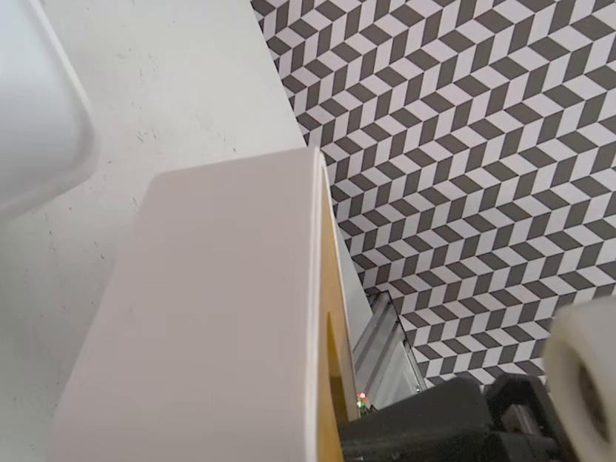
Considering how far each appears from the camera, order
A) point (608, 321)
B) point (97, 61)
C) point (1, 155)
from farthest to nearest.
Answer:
point (97, 61) → point (1, 155) → point (608, 321)

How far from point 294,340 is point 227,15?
1.843 ft

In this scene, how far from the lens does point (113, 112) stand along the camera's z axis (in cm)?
36.8

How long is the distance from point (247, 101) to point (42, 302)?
376 mm

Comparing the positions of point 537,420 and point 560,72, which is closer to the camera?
point 537,420

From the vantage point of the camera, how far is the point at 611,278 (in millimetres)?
664

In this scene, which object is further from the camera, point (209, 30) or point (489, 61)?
point (489, 61)

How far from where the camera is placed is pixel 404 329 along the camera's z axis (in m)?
0.77

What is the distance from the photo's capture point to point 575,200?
2.112 feet

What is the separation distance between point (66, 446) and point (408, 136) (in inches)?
24.38

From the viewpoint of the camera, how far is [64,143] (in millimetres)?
199

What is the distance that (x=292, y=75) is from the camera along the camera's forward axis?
0.69 metres

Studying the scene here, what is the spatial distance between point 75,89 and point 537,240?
0.60m

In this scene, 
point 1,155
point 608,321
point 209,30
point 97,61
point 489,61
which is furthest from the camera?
point 489,61

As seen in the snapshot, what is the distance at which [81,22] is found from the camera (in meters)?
0.36

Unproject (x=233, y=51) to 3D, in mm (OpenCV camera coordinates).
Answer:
(-91, -197, 589)

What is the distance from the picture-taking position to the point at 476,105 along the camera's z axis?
0.64 meters

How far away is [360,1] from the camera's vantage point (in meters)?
0.64

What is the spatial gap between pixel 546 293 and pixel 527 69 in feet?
0.85

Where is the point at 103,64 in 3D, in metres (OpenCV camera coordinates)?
(-0.161, -0.123, 0.373)

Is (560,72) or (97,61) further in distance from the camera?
(560,72)

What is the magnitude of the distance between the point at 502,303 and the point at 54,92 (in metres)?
0.65

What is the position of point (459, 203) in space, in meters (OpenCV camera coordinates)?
(0.184, -0.030, 0.687)
